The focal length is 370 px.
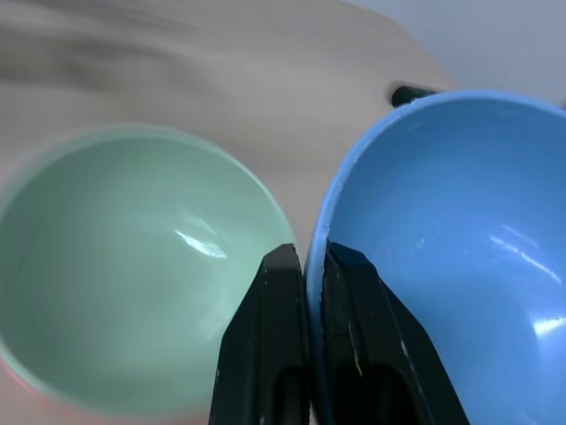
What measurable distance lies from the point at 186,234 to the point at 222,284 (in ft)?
0.118

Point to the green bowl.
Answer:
[121, 268]

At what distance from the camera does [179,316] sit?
197 mm

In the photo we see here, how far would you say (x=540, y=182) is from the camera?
0.135 m

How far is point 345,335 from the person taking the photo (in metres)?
0.065

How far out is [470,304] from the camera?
0.453 ft

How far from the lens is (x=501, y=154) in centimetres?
12.7

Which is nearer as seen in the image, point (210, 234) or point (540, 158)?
point (540, 158)

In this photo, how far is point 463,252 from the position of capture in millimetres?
141

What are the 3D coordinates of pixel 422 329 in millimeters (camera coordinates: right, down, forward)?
(25, 21, 66)

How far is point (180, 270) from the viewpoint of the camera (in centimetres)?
20.7

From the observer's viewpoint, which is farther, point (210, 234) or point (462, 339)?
point (210, 234)

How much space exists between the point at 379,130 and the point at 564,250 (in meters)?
0.103

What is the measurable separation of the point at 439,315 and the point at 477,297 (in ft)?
0.063

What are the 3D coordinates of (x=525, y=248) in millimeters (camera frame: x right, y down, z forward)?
(96, 14, 145)

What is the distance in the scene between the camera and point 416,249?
134mm

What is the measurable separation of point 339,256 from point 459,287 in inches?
3.30
